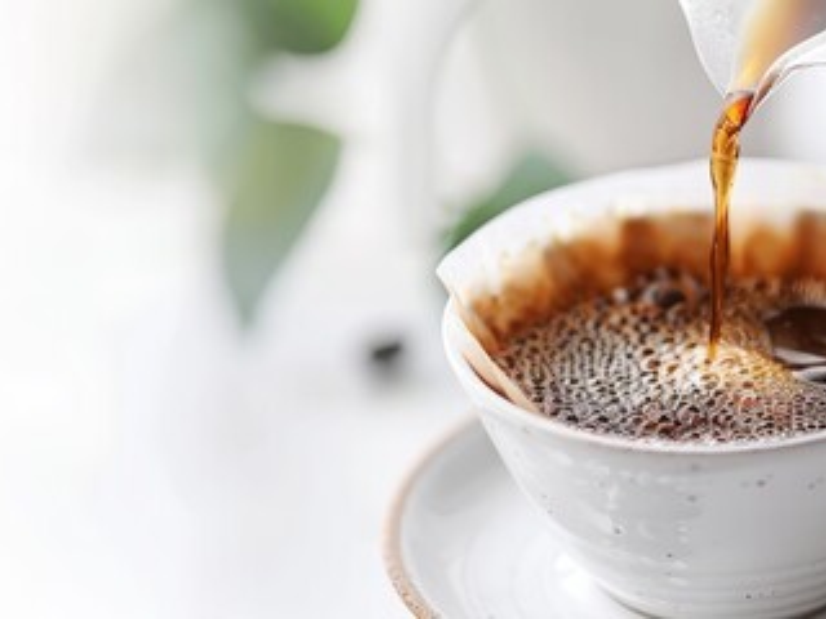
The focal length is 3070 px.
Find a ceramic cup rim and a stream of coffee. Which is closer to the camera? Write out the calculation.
Ceramic cup rim: pixel (695, 450), depth: about 51.2 cm
Stream of coffee: pixel (724, 199), depth: about 57.3 cm
Comparison: 51.2 < 57.3
Closer to the camera: ceramic cup rim
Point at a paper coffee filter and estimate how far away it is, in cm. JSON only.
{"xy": [680, 238], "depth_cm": 60.8}
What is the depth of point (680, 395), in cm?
56.2
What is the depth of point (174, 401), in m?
0.667
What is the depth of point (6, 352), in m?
0.700
